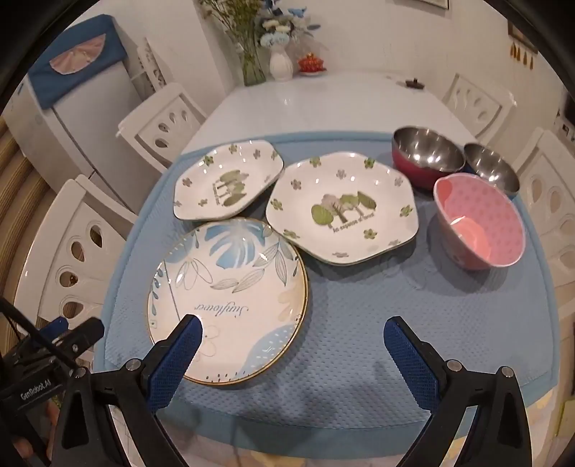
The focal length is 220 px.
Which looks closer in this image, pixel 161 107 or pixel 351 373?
pixel 351 373

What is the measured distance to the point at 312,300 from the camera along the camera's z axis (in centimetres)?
22.9

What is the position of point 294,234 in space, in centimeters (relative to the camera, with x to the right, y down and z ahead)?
(0.7, -2.5, 25.3)

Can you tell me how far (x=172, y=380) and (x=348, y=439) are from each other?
6.97 inches

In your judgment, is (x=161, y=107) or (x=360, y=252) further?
(x=161, y=107)

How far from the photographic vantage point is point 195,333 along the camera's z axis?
97mm

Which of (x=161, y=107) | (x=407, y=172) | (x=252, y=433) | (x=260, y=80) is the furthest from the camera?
(x=260, y=80)

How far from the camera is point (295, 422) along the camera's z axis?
6.60 inches

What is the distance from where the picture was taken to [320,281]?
23.8 centimetres

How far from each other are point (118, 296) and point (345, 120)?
558mm

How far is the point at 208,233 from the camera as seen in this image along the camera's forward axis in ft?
0.88

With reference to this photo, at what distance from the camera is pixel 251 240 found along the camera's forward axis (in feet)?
0.86

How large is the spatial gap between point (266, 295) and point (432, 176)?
255mm

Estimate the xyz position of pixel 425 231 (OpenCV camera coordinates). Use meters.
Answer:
(0.173, -0.031, 0.243)

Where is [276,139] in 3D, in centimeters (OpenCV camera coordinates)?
(-2.3, -22.7, 39.2)

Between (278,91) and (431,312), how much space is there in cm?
74.7

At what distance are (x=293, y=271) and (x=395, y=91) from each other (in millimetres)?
696

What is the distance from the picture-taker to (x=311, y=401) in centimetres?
17.7

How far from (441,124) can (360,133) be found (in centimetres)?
25.9

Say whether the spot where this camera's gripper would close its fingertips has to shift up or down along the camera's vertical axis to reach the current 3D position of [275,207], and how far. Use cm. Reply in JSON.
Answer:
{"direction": "up", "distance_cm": 9.6}

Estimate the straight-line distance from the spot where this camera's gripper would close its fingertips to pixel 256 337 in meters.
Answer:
0.10

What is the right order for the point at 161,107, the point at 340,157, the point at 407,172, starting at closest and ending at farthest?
the point at 407,172
the point at 340,157
the point at 161,107

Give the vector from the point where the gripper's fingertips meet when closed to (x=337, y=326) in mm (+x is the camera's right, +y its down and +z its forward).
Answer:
(47, 34, 81)

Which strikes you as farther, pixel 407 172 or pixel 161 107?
pixel 161 107

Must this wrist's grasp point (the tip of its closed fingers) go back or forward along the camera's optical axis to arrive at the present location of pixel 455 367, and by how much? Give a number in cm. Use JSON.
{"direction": "back", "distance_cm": 7.1}

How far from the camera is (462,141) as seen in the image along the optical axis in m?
0.34

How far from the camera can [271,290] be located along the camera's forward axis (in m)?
0.24
